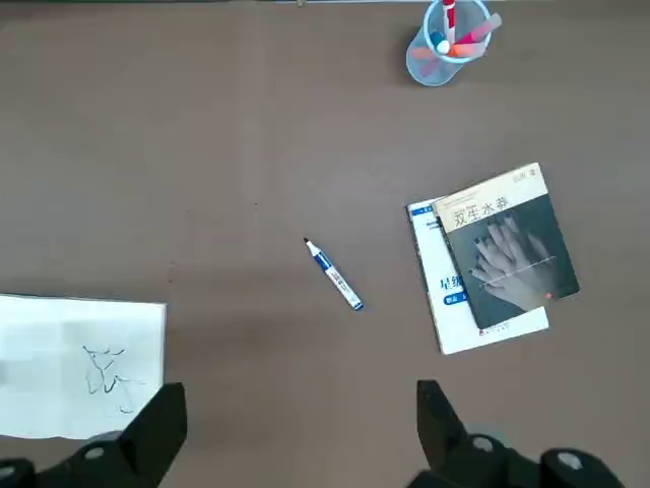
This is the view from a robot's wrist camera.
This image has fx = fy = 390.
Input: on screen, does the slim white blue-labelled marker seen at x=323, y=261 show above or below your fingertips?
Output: above
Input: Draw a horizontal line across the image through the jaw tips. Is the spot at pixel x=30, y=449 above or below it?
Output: below
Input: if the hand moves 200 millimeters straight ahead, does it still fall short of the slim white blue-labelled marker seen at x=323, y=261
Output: yes
